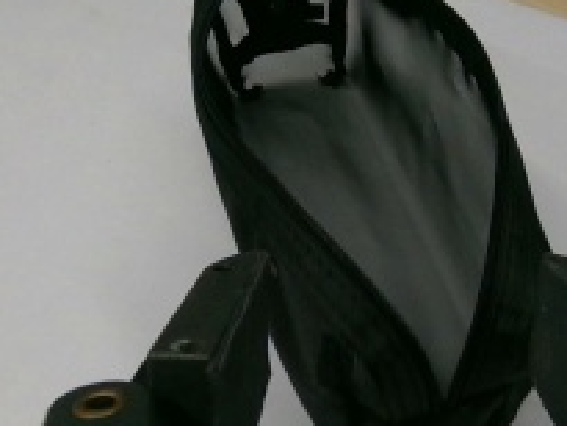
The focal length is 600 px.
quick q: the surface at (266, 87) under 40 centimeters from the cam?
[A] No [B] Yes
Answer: [B] Yes
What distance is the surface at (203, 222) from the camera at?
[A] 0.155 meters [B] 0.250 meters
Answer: [B] 0.250 meters
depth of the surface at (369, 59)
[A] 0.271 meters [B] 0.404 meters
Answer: [A] 0.271 meters
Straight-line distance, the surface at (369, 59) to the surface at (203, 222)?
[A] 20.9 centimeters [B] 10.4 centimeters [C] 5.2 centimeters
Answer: [B] 10.4 centimeters
